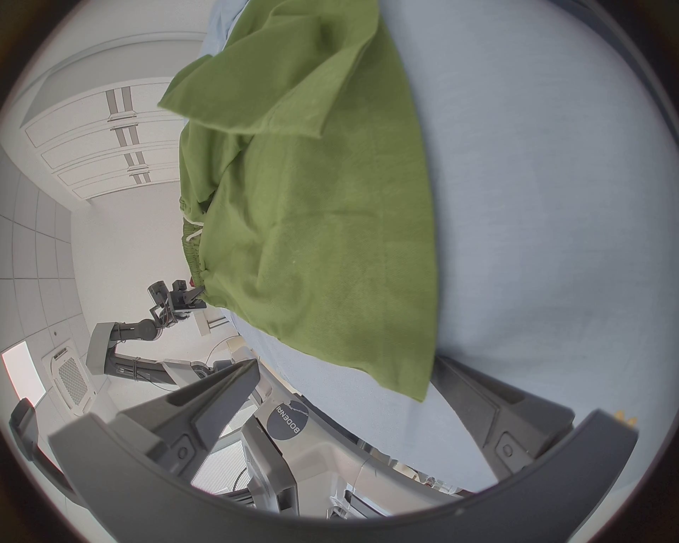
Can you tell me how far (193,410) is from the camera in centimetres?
4.1

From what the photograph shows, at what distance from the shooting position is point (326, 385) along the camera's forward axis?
0.159 metres

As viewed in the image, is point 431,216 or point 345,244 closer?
point 431,216

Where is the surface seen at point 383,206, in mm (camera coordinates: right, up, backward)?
(19, 28, -76)

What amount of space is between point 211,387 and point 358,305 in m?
0.076

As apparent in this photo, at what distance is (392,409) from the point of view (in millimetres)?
102

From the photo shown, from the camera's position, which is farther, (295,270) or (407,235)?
(295,270)

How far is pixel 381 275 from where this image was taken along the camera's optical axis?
0.270 ft

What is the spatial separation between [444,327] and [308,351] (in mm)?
90

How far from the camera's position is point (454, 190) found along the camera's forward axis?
0.179 ft

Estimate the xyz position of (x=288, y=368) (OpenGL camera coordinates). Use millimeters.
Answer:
(-68, -130, -226)

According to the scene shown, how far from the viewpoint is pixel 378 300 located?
85 millimetres

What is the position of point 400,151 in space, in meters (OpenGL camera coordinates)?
(0.025, 0.048, -0.064)

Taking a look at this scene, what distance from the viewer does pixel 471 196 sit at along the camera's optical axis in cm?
5.1

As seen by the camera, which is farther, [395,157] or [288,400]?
[288,400]

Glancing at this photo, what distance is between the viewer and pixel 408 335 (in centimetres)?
7.7

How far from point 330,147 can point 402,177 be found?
4.6 centimetres

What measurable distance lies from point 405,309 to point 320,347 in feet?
0.202

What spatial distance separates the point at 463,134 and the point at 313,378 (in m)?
0.216

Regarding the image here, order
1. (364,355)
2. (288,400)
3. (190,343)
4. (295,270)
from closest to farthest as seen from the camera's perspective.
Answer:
1. (364,355)
2. (295,270)
3. (288,400)
4. (190,343)

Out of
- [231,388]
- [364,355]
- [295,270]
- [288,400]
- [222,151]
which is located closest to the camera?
[231,388]

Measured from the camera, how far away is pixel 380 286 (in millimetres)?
84

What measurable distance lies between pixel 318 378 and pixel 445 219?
17.7cm
